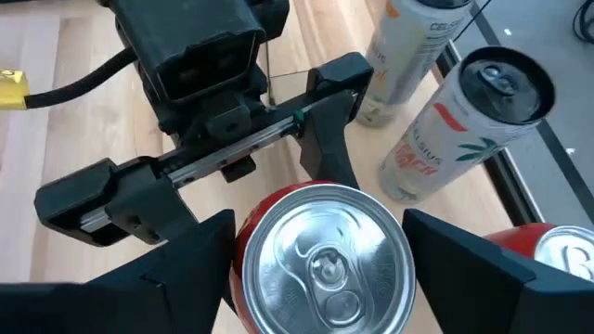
### Turned upside down by a half turn, would the image show the black lid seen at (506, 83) in its right half?
No

### In a sideways sweep starting at the far right edge of the camera view, does the gripper line up with the black lid before or after its current spot?
Before

